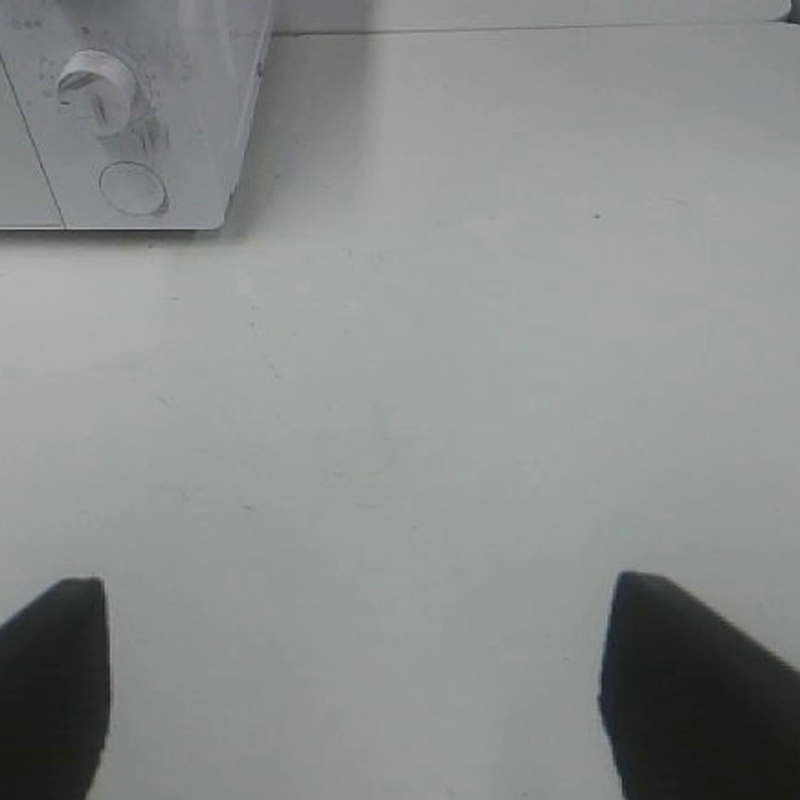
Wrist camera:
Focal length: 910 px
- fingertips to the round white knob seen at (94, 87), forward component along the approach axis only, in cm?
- 36.7 cm
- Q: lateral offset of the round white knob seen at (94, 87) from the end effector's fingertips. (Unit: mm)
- left 116 mm
